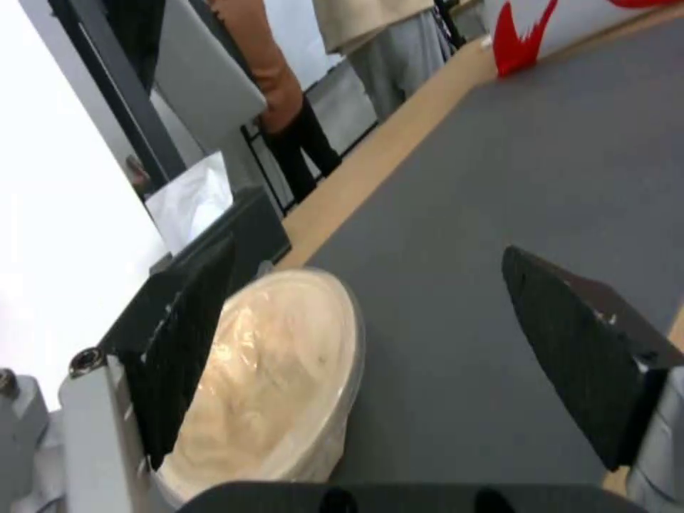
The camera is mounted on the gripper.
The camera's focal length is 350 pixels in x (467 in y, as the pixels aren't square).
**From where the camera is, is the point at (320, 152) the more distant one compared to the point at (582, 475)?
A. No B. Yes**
B

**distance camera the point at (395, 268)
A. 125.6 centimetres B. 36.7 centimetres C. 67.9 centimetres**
B

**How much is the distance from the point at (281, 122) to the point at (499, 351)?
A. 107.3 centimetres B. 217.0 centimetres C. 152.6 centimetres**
B

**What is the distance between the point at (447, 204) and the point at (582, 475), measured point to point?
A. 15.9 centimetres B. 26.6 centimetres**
B

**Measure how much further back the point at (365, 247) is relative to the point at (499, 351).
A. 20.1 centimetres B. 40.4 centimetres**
A

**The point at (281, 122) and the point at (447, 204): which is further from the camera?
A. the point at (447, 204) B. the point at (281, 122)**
B

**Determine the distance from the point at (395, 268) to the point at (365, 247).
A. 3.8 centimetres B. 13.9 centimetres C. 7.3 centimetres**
C

